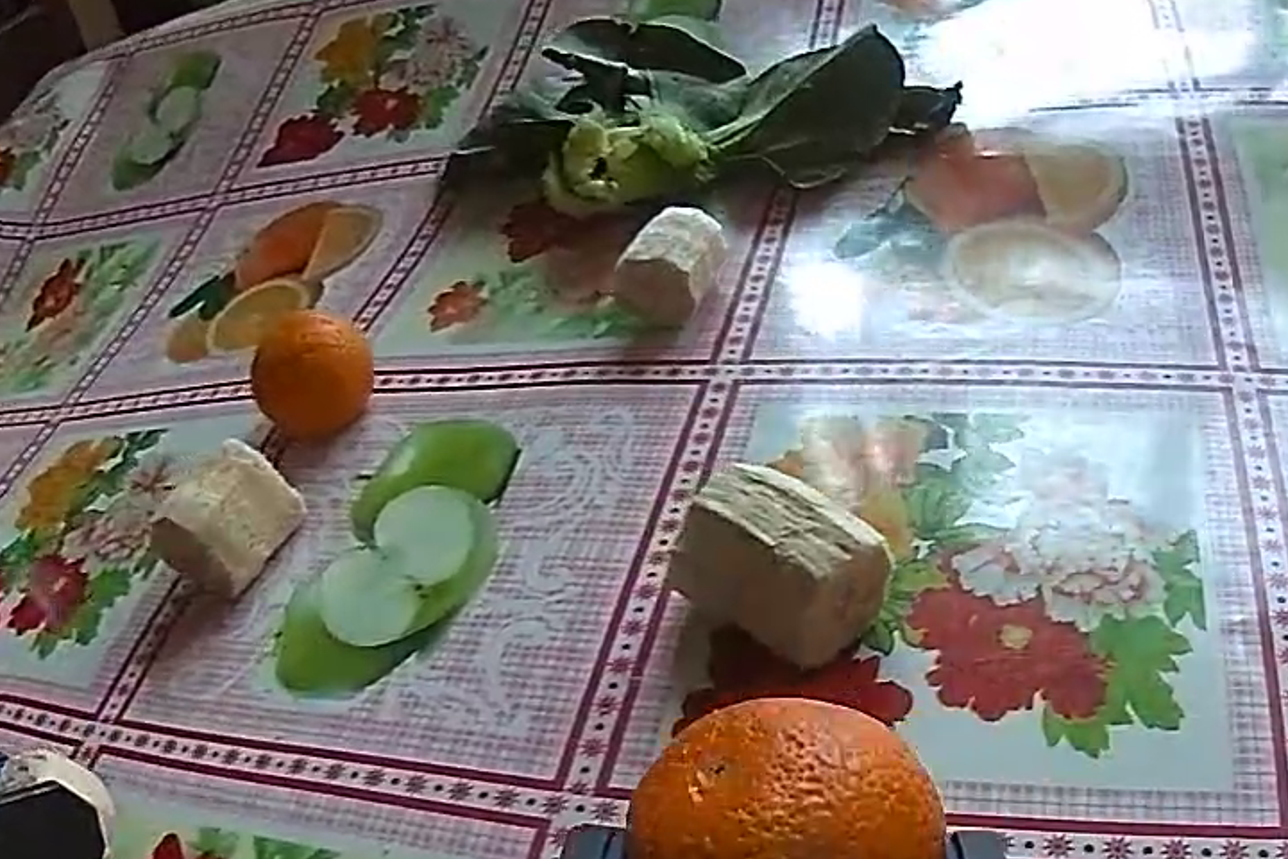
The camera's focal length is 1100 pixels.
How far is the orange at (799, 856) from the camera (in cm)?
11.1
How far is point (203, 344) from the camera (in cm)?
33.1
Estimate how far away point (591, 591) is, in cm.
22.1
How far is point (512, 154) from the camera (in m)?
0.341
